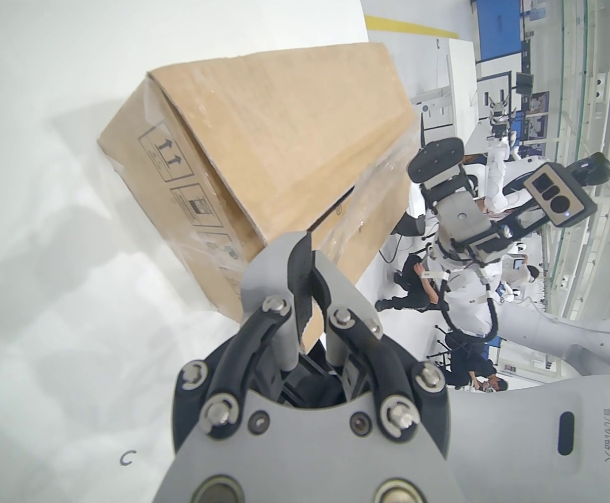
Can you tell me which is farther away, the point at column 483, row 441 or the point at column 157, row 197?
Answer: The point at column 483, row 441 is further.
From where this photo was taken, how far away is the point at column 48, row 153?
Answer: The point at column 48, row 153 sits about 20.0 cm away.
Is the point at column 291, row 199 farther from the camera than the point at column 556, row 269, or is it the other way around?
Answer: The point at column 556, row 269 is further.
Camera-to-point at column 210, row 103 range?
Answer: 13.9 cm or so.
the depth at the point at column 551, row 428?
Answer: Roughly 32.7 cm.
